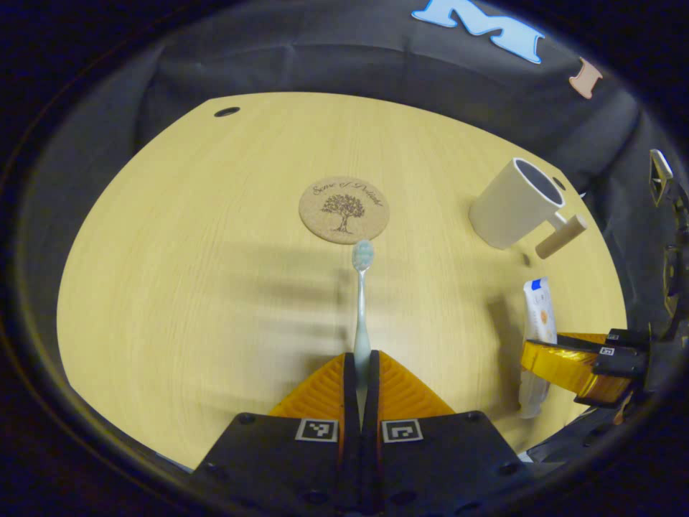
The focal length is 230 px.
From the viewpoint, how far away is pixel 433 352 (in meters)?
0.178

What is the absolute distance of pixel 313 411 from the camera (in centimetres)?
7.6

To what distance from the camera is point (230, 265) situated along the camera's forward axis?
7.79 inches

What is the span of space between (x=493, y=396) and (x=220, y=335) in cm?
27.3

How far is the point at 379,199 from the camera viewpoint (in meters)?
0.265

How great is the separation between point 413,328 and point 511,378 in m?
0.147

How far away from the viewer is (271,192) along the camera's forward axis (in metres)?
0.248

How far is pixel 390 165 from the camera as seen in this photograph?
0.310 metres

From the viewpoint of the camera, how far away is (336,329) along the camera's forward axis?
0.182 meters

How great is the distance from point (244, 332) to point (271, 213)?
0.138 metres

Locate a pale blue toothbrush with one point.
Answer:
(361, 301)

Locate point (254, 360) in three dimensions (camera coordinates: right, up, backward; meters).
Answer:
(-0.075, -0.092, -0.159)

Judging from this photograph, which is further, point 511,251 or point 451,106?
point 451,106

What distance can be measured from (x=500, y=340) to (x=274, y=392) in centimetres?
23.2

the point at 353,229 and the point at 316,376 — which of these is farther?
the point at 353,229

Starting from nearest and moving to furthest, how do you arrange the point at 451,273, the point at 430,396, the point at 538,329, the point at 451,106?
1. the point at 430,396
2. the point at 538,329
3. the point at 451,273
4. the point at 451,106

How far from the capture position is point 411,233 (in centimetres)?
24.5

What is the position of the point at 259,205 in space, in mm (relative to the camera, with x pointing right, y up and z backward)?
(-95, 66, -237)
